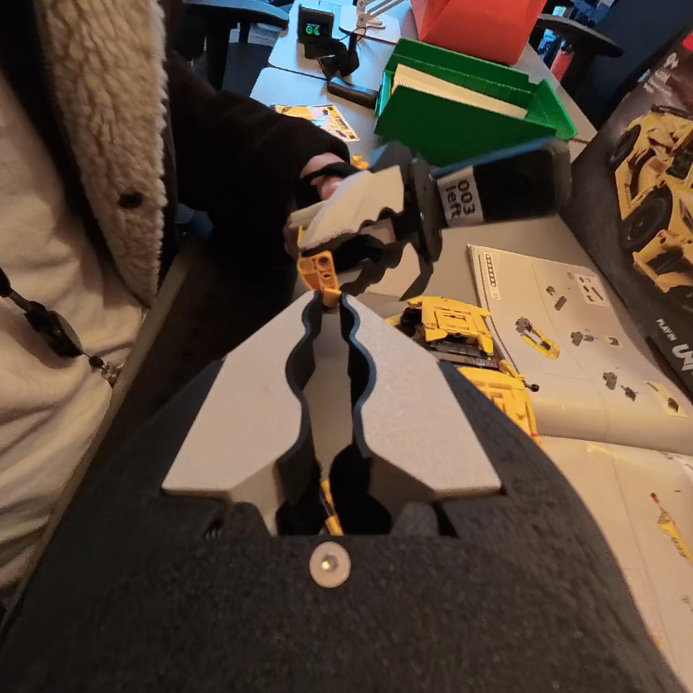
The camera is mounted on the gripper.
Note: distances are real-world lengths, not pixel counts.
(1) Please compute the straight-line distance between the point at (691,325) and the point at (378,92).
Solution: Measured in 3D, the distance from the point at (691,325) to the point at (378,92) is 611 mm.
(2) Where along the depth axis is the point at (194,500), counting from the camera?
Solution: In this image, the depth of the point at (194,500) is roughly 63 mm.
(3) Who's closer to the camera, the point at (44,285) or the point at (691,325)?
Solution: Of the point at (44,285) and the point at (691,325), the shallower in depth is the point at (44,285).
(4) In this picture, how far from the camera is the point at (350,88)?
Solution: Seen from the camera, the point at (350,88) lies at a depth of 614 mm.
(5) From the camera, how far is the point at (625,35)?
Solution: The point at (625,35) appears at a camera distance of 1017 mm.
(6) What's the camera depth reading for the point at (378,92)?
Solution: The camera is separated from the point at (378,92) by 623 mm.
(7) i need the depth for the point at (616,325)
Solution: The camera sees the point at (616,325) at a depth of 439 mm.
